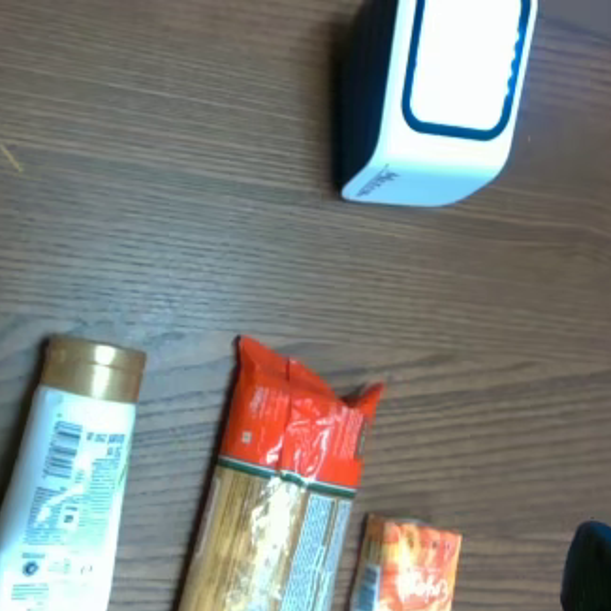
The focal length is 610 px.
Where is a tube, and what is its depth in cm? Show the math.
Position in the image: (38, 604)
Opposite edges: (4, 501), (117, 534)
Span in the image = √((117 - 4)² + (534 - 501)²) = 118 px
Actual span ≈ 5.6 cm
Depth = focal length × actual span / span in the image = 610 × 5.6 / 118 = 28.9 cm
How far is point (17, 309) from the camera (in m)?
0.318
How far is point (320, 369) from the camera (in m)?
0.375
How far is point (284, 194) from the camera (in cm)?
37.4
